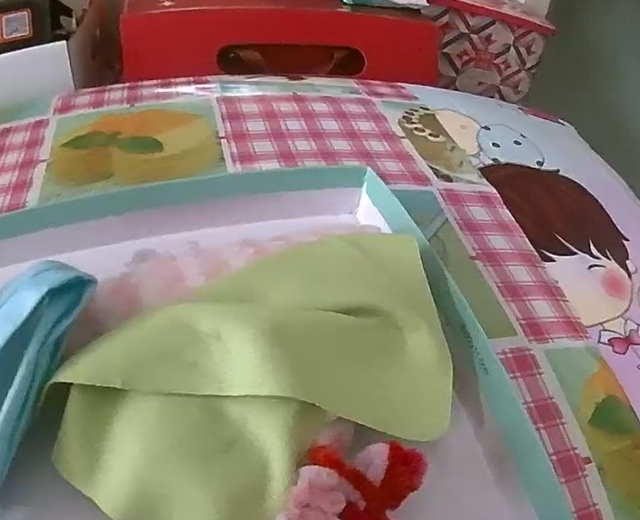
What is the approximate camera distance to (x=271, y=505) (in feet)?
0.435

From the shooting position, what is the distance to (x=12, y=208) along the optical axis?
255mm

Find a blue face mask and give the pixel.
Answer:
(6, 367)

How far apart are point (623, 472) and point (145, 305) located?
217 mm

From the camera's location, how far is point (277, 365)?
0.154 metres

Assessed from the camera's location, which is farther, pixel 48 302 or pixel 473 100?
pixel 473 100

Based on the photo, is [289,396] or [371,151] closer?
[289,396]

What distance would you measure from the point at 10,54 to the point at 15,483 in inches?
15.63

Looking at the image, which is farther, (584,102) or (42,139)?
(584,102)

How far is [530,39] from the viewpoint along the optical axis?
594 millimetres

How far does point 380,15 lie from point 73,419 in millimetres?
509

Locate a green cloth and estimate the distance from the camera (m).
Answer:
(249, 384), 0.149 m

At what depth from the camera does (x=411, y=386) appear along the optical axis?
0.170m

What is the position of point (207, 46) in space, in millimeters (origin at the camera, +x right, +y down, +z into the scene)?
(-100, -219, 460)

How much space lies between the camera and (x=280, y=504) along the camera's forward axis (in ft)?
0.434

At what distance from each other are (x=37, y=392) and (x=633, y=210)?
0.419 metres

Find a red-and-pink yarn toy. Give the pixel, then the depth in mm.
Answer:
(346, 497), 132 mm

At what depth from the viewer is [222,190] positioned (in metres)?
0.246

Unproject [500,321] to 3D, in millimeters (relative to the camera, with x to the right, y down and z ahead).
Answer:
(92, 26, 241)

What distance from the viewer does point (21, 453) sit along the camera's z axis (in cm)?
14.9
